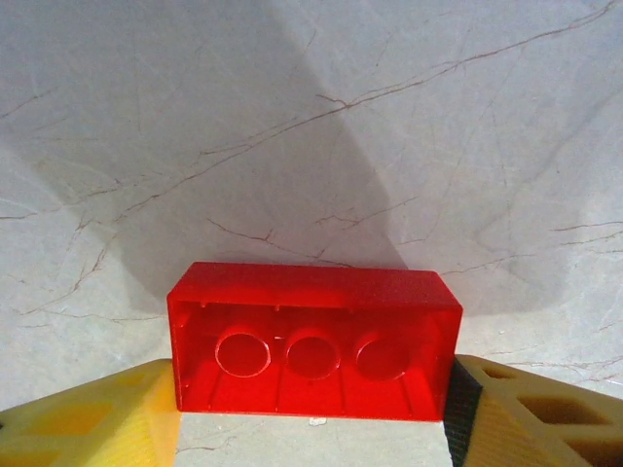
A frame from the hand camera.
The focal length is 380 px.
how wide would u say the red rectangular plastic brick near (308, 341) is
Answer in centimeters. 3.5 centimeters
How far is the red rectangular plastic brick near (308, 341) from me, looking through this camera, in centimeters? 8.7 centimeters
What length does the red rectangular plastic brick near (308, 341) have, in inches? 2.5 inches
